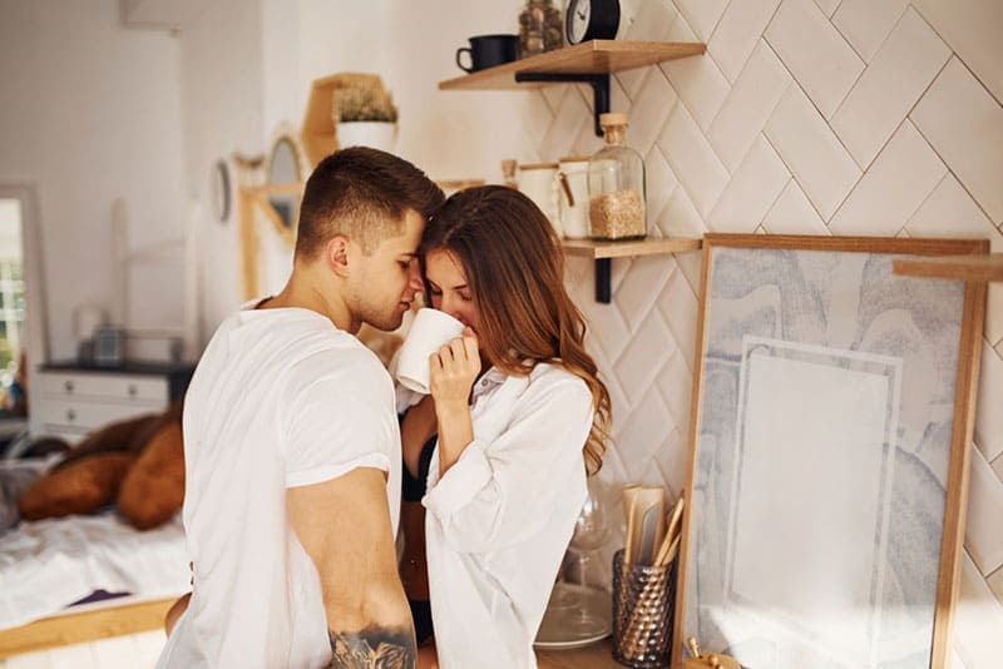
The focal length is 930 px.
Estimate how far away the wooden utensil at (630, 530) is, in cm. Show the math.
Edges: (633, 484), (627, 565)
True span ≈ 15.0 cm
Apparent span = √((633 - 627)² + (565 - 484)²) = 81 px
Depth = focal length · true span / apparent span = 930 · 15.0 / 81 = 172.2 cm
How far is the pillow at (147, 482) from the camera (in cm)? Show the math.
Edges: (181, 427), (119, 513)
True span ≈ 37.6 cm
Apparent span = √((181 - 119)² + (513 - 427)²) = 106 px
Depth = focal length · true span / apparent span = 930 · 37.6 / 106 = 329.9 cm
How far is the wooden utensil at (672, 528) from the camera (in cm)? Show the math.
Edges: (683, 496), (657, 567)
True span ≈ 13.4 cm
Apparent span = √((683 - 657)² + (567 - 496)²) = 76 px
Depth = focal length · true span / apparent span = 930 · 13.4 / 76 = 164.0 cm
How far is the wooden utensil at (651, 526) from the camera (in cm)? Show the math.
Edges: (656, 486), (648, 565)
True span ≈ 14.8 cm
Apparent span = √((656 - 648)² + (565 - 486)²) = 79 px
Depth = focal length · true span / apparent span = 930 · 14.8 / 79 = 174.2 cm
